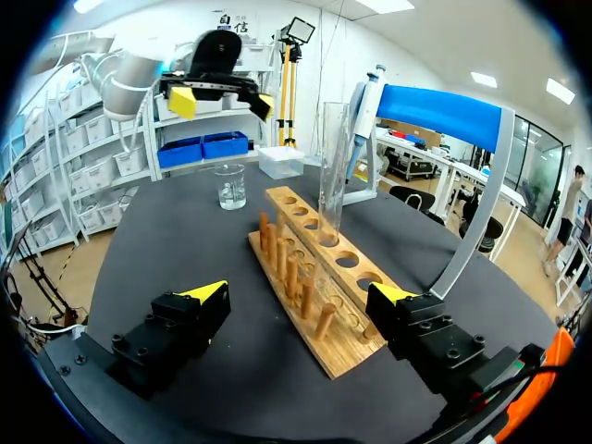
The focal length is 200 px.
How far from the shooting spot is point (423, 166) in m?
2.927

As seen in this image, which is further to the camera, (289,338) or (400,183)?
(400,183)

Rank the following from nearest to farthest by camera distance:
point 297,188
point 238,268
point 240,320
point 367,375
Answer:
point 367,375, point 240,320, point 238,268, point 297,188

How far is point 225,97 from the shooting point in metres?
1.391

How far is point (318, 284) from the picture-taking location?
21.7cm

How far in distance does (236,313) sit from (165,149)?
195.2 cm

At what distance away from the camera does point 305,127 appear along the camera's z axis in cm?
242.6

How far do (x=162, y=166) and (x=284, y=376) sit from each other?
1821 millimetres

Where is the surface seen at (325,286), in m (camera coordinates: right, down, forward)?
(0.030, 0.083, 0.219)

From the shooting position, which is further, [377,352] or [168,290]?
[168,290]

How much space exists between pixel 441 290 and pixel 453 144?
600.5 centimetres

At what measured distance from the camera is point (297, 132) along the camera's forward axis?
241.6 cm

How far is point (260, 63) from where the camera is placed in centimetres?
134.6

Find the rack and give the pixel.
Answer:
[314, 277]

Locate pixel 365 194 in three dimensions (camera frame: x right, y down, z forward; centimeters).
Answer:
(16.0, -5.1, 45.5)

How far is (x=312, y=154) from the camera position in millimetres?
2683

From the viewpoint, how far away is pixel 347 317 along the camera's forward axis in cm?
18.5

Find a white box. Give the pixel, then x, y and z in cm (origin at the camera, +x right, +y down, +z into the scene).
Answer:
(280, 161), at (-5.3, -15.1, 52.5)

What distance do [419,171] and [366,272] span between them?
3.565 m

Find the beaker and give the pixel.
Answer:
[230, 185]
